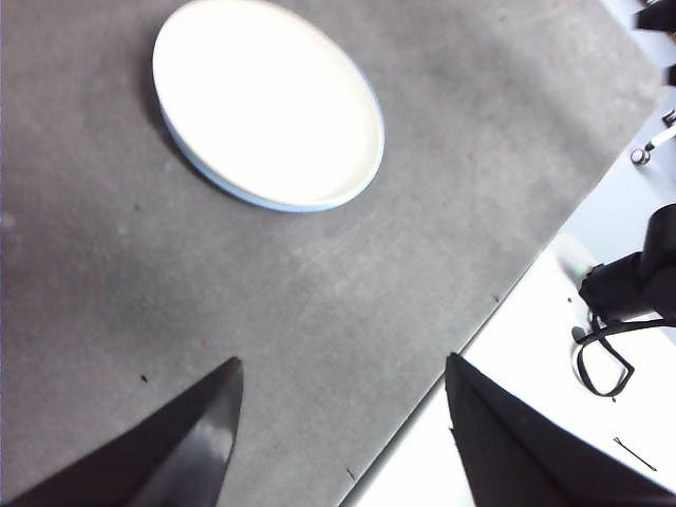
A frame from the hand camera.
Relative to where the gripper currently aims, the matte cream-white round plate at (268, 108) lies 0.071 metres left and 0.043 metres up.
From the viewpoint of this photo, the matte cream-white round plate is 0.435 metres away.
